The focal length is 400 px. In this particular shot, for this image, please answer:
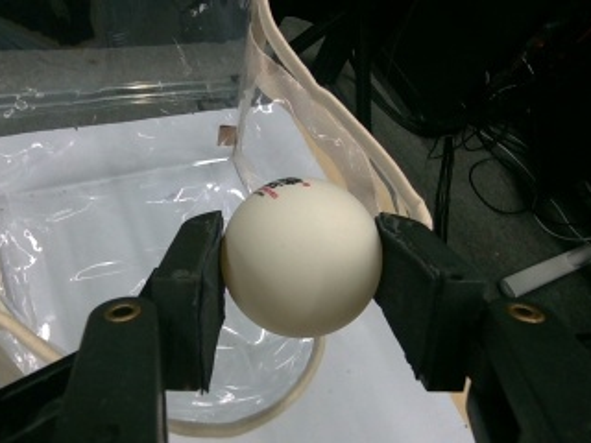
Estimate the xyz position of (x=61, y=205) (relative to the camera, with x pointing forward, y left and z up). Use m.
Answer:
(0.345, 0.210, 0.014)

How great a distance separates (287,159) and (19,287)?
287mm

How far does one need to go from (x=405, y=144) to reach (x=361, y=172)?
4.490ft

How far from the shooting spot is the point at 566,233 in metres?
1.553

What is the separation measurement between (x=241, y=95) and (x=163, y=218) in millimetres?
136

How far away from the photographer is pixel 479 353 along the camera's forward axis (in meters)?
0.072

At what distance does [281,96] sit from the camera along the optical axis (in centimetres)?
26.8

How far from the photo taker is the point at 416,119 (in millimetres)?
1598

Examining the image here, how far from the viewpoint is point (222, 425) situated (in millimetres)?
127

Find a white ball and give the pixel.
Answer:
(301, 255)

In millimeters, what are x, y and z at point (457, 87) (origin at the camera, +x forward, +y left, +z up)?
(1451, -566, 472)

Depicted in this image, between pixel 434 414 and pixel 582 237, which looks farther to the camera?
pixel 582 237

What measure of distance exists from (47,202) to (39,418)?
34.1 centimetres

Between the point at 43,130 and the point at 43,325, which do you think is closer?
the point at 43,325

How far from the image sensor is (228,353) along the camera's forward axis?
1.088 ft

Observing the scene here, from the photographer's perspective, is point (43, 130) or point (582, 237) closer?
point (43, 130)

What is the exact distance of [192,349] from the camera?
70mm

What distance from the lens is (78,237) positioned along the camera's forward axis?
337mm
